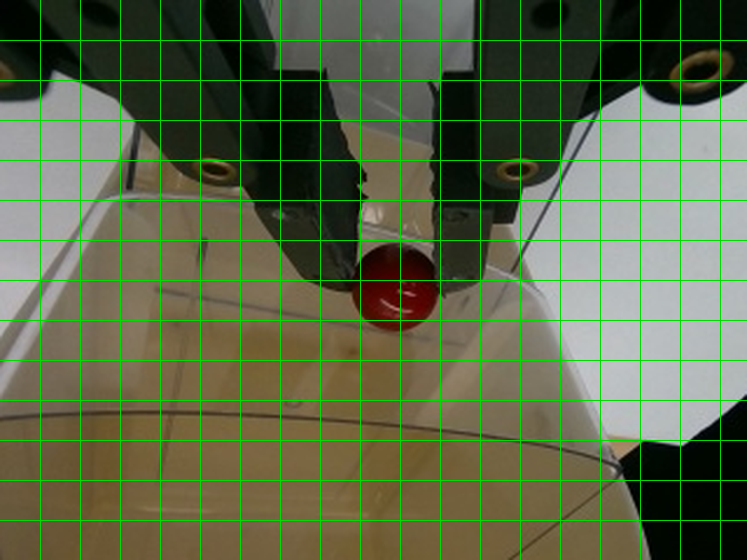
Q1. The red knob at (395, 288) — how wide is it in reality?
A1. 1.8 centimetres

